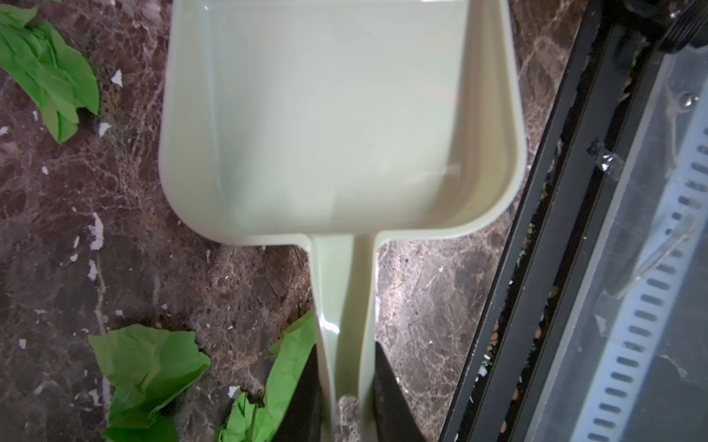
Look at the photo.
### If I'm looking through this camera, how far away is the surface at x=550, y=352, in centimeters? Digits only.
17.2

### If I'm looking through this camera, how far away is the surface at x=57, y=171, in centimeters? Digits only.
14.5

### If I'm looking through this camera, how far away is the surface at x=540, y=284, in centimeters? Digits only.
16.9

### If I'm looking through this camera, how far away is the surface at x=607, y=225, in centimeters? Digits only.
16.5

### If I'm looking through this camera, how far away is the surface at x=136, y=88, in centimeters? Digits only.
14.4

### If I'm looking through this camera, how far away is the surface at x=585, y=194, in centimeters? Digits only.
16.5

